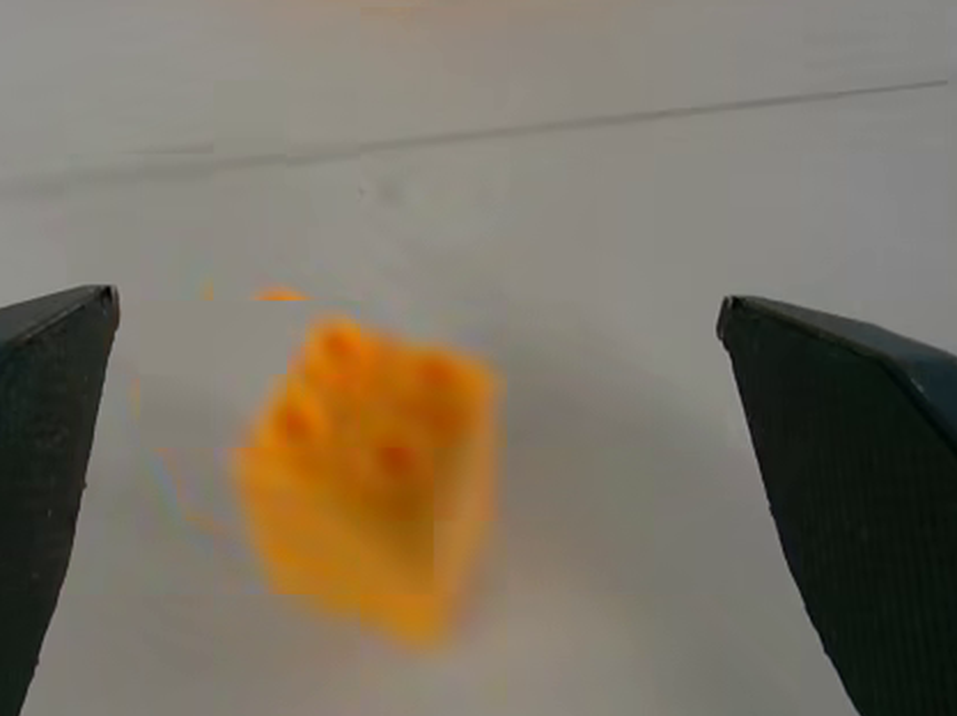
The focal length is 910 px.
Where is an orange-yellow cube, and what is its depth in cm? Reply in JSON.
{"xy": [368, 464], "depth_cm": 17.2}
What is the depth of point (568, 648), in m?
0.141
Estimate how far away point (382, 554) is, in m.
0.159
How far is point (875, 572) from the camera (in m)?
0.073
